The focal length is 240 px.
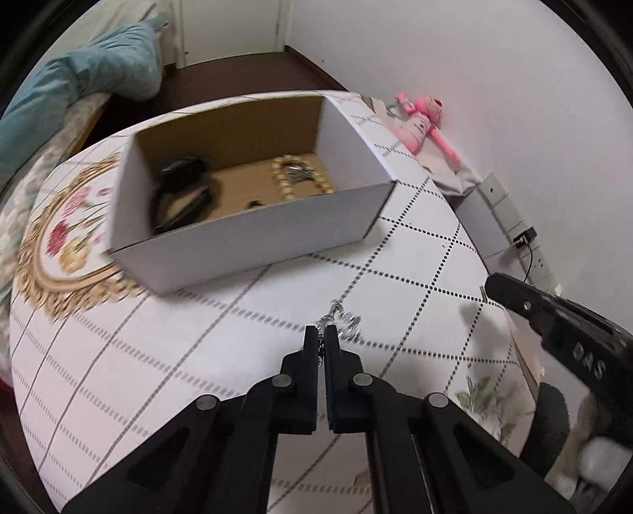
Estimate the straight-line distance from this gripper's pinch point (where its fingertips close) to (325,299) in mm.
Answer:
45

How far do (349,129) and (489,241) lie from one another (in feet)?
2.308

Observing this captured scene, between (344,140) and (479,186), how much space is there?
65.9cm

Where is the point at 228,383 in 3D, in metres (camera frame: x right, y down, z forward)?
(-0.059, 0.075, 0.139)

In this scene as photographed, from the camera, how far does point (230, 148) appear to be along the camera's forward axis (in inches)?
7.48

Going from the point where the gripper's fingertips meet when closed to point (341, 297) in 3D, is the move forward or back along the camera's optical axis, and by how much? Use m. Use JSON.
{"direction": "forward", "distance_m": 0.046}

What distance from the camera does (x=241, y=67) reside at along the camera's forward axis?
122.1cm

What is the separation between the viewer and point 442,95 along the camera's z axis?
1.856ft

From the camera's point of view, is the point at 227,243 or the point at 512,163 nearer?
the point at 227,243

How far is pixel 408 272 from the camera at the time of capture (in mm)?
194

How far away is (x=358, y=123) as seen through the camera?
27.7 centimetres

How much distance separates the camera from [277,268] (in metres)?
0.178

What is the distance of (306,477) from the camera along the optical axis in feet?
0.386

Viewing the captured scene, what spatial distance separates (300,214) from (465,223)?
0.780 metres

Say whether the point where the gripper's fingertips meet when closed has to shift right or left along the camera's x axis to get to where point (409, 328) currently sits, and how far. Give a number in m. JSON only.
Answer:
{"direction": "right", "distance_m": 0.070}

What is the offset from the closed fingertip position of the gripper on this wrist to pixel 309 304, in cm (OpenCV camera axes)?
(-0.6, -1.0, 4.0)

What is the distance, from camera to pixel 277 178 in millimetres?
204

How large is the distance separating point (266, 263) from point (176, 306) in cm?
7.5

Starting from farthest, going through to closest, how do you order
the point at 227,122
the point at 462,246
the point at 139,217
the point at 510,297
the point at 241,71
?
the point at 241,71 → the point at 462,246 → the point at 227,122 → the point at 139,217 → the point at 510,297

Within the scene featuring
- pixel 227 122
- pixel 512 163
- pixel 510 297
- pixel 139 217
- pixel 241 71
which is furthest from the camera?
pixel 241 71

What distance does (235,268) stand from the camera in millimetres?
163

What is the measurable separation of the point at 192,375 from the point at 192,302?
0.170ft

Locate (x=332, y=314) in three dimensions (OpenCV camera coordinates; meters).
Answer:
(0.010, 0.032, 0.170)

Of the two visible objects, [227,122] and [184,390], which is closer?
[184,390]

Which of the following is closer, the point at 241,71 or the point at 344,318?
the point at 344,318

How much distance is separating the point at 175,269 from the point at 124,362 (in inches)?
3.49

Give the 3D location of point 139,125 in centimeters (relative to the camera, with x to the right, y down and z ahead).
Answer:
(-26.0, -21.0, 23.4)
